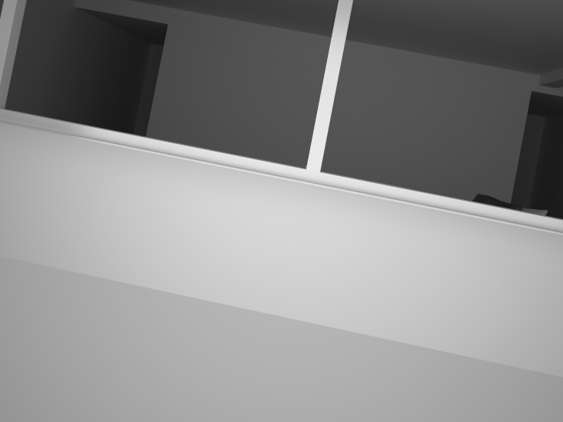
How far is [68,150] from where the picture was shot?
4269 millimetres

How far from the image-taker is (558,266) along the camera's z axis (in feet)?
13.4

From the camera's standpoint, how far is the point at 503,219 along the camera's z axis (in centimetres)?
378

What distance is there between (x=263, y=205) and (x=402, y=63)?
572 cm

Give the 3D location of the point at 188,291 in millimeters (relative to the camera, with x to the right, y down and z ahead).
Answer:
(-578, 491, 4305)

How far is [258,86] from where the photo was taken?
9451mm

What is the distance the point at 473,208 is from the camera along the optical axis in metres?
3.79

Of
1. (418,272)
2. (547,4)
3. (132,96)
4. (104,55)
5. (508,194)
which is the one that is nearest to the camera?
(418,272)

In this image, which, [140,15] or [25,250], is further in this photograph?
[140,15]

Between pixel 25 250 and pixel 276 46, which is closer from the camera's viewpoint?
pixel 25 250

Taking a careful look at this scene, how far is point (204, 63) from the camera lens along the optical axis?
9.48 metres

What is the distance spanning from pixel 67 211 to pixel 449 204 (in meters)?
2.34

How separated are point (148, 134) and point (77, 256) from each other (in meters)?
5.53

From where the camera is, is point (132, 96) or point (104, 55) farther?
point (132, 96)

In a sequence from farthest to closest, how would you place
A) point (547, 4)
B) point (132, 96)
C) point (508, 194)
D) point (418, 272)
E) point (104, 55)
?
1. point (132, 96)
2. point (104, 55)
3. point (508, 194)
4. point (547, 4)
5. point (418, 272)

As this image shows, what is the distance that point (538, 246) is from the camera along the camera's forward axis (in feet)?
13.4

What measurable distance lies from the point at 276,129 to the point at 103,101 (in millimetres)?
3756

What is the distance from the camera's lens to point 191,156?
389 cm

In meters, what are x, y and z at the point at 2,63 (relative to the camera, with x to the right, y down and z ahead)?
(-1.65, -0.86, 3.93)

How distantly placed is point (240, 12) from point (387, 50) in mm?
2163

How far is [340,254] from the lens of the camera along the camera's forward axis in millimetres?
4199

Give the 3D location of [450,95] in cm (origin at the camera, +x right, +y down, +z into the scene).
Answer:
(236, -160, 924)

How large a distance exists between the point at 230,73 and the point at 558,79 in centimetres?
438
